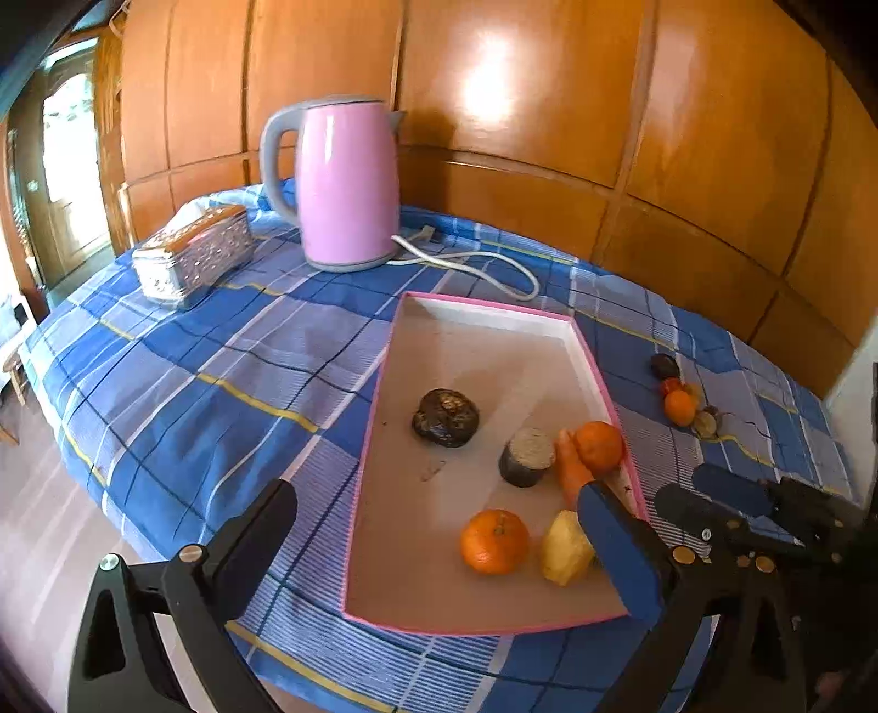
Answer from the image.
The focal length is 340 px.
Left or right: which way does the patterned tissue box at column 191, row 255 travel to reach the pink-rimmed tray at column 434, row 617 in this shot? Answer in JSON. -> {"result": "right"}
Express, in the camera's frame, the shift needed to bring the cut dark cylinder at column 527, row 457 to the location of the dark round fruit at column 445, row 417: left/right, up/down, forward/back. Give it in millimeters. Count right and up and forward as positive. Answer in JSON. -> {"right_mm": -54, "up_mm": 25, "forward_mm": 21}
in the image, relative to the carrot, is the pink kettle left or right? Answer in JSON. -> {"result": "left"}
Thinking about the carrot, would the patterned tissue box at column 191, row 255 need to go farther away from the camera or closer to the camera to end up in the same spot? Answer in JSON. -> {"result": "closer"}
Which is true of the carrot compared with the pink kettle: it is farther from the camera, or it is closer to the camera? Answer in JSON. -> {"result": "closer"}
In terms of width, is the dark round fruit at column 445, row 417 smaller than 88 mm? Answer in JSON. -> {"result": true}
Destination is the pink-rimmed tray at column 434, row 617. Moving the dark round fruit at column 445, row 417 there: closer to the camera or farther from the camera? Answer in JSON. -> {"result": "closer"}
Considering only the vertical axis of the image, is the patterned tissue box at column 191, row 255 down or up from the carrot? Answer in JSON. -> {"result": "up"}
